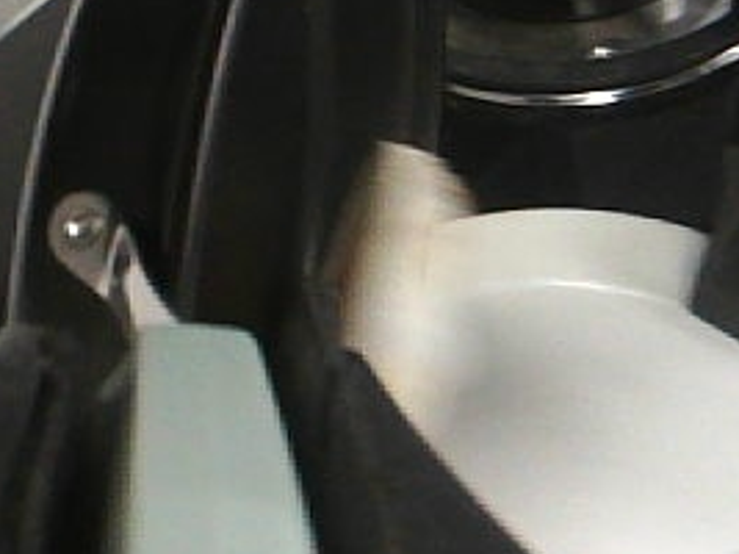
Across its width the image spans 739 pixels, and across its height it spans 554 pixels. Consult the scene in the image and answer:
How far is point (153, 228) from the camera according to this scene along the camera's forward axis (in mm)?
153

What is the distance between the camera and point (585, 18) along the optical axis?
48.0cm

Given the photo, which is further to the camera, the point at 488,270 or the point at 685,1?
the point at 685,1

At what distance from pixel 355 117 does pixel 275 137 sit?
0.100 ft

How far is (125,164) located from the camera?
0.15m

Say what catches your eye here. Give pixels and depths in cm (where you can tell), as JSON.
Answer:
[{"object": "pan", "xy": [258, 51]}, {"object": "plate", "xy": [690, 463], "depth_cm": 35.1}]

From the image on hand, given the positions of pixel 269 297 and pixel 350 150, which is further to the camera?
pixel 350 150

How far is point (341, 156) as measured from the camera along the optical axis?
0.28m

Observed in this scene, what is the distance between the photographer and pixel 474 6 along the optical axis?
0.49 meters

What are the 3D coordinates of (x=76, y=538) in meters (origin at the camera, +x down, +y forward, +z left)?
(0.018, 0.097, 0.021)

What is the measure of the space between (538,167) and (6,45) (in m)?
0.23

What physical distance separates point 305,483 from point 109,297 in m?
0.05

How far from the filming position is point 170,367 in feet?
0.35

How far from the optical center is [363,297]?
0.933ft

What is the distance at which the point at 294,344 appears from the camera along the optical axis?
121 millimetres

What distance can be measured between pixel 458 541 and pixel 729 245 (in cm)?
26.3

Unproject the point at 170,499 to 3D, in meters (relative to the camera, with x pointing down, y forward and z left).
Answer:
(0.015, 0.092, 0.013)
